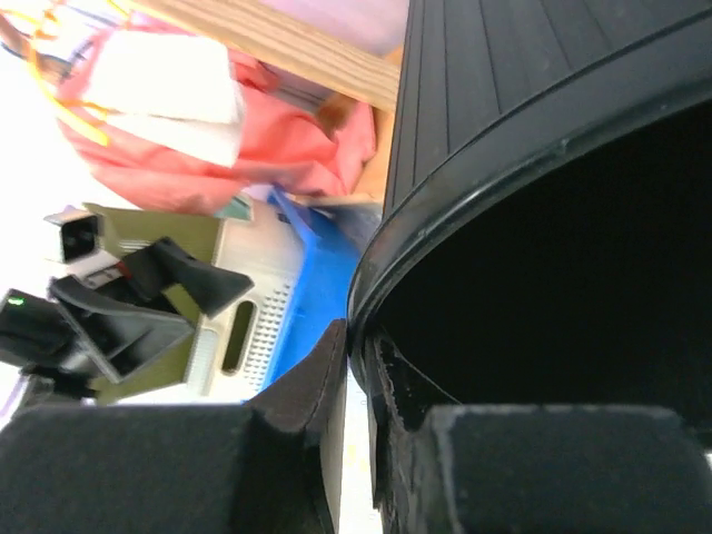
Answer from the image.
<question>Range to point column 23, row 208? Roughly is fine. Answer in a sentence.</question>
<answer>In this image, the depth of point column 23, row 208 is roughly 0.81 m.</answer>
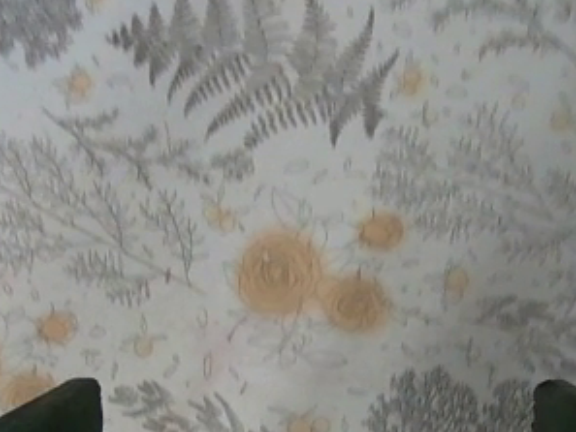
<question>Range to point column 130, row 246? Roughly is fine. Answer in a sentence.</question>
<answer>In this image, the depth of point column 130, row 246 is roughly 0.40 m.</answer>
